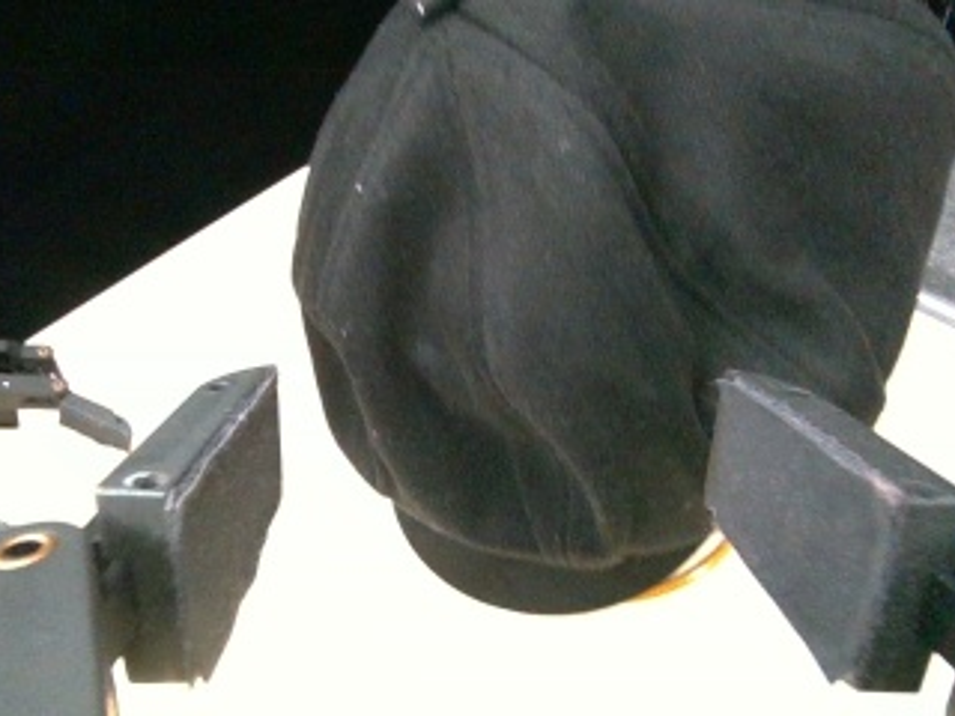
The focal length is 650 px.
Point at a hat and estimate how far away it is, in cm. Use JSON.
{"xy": [628, 186], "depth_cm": 14.2}
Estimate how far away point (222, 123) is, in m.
1.194
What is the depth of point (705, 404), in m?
0.159
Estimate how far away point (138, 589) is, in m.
0.066
